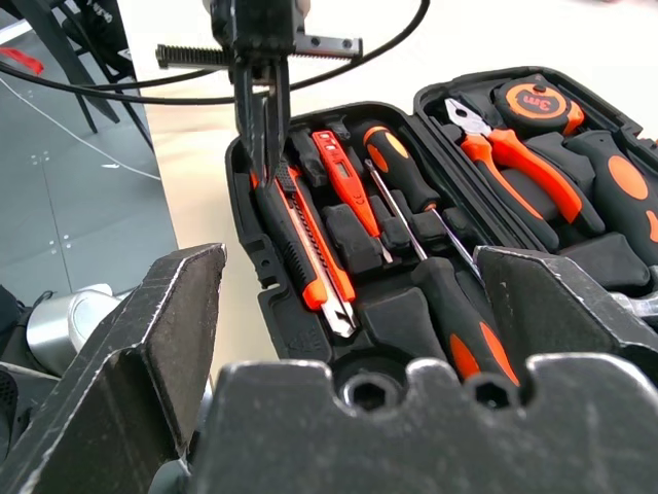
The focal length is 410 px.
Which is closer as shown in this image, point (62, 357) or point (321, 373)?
point (321, 373)

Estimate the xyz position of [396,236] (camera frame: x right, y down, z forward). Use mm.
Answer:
(41, -4, 245)

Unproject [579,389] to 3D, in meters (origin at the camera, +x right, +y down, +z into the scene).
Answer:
(0.030, 0.017, 0.048)

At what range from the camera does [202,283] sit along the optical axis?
3.29 inches

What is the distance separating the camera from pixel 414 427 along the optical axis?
4.4 centimetres

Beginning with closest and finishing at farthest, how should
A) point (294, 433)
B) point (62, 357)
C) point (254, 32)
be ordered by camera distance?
point (294, 433) → point (254, 32) → point (62, 357)

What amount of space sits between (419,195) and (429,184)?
0.018 metres

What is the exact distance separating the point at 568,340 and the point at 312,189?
228mm

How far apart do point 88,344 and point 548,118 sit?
330 mm

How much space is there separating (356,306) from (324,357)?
0.037 m

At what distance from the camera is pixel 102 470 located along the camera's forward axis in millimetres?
55

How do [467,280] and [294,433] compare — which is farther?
[467,280]

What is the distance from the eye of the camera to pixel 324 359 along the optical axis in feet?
0.664

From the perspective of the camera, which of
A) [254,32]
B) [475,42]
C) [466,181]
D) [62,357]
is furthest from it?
[475,42]

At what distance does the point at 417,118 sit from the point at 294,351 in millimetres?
200

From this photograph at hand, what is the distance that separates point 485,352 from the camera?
198 mm

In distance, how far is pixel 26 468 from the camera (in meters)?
0.047

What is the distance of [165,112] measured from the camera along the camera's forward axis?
0.368m

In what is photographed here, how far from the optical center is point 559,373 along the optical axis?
50 millimetres

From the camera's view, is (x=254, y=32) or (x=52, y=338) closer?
(x=254, y=32)

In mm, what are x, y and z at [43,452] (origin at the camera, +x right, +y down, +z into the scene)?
(-34, 25, 48)

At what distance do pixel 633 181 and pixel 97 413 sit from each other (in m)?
0.306

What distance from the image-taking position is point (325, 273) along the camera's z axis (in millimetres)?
234
